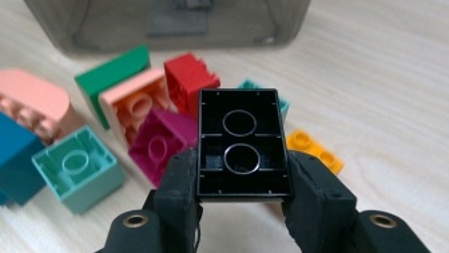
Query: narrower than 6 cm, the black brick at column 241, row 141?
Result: Yes
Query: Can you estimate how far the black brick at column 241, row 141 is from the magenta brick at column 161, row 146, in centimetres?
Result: 7.1 cm
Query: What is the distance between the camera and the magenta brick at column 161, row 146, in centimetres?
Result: 15.7 cm
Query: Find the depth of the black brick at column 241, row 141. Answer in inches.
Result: 3.8 in
